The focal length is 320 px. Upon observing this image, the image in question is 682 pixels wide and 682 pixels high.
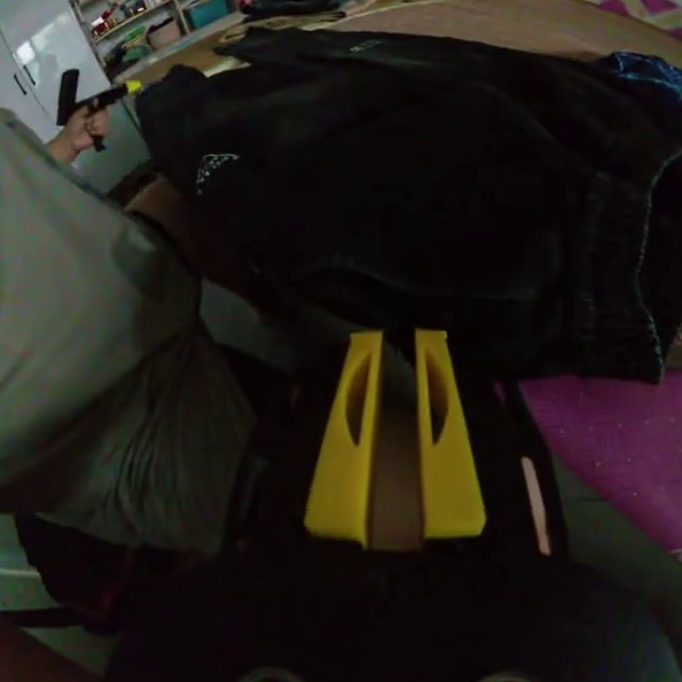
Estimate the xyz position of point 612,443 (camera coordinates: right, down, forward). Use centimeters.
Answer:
(16.5, 6.6, 14.9)

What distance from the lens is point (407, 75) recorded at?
332 mm

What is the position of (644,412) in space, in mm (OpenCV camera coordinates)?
(194, 49, 148)

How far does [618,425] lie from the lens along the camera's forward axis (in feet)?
0.50

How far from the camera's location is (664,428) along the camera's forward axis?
139 mm

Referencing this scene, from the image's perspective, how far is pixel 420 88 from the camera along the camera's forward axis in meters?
0.31

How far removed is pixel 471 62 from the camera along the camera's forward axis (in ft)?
1.18

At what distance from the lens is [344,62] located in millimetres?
421

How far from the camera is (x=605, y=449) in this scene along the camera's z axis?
5.91 inches

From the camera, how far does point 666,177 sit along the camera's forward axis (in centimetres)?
17.9

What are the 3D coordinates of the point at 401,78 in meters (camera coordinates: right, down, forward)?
(0.062, -0.331, 0.328)

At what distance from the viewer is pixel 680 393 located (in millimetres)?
141
